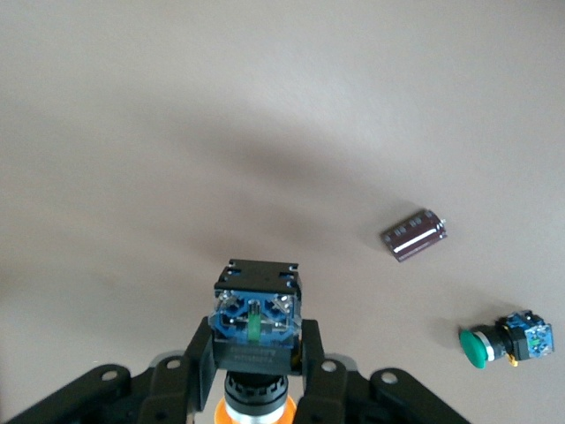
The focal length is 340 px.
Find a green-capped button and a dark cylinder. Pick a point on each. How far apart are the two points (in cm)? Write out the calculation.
Green-capped button: at (481, 349), depth ≈ 33.9 cm
Dark cylinder: at (414, 235), depth ≈ 31.3 cm
Difference in the image plane ≈ 14.0 cm
Depth difference = 33.9 − 31.3 = 2.6 cm
Distance = √(difference in the image plane² + depth difference²) = √(14.0² + 2.6²) = 14.2 cm
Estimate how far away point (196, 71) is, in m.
0.306
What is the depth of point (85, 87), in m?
0.313
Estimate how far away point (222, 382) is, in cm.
39.0
